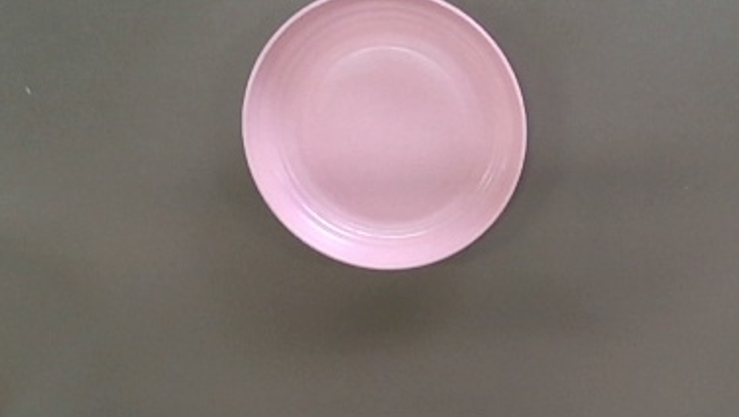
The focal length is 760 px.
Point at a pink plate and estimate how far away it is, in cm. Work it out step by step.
Location: (384, 117)
Edges: (283, 27), (486, 230)
Size in the image = sqrt((486 - 283)**2 + (230 - 27)**2) = 287 px
Actual size ~ 19.9 cm
Distance from the camera = focal length * actual size / size in the image = 760 * 19.9 / 287 = 52.7 cm
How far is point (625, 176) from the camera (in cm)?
56.2
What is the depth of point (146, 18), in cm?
53.5
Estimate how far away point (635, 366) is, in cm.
60.8
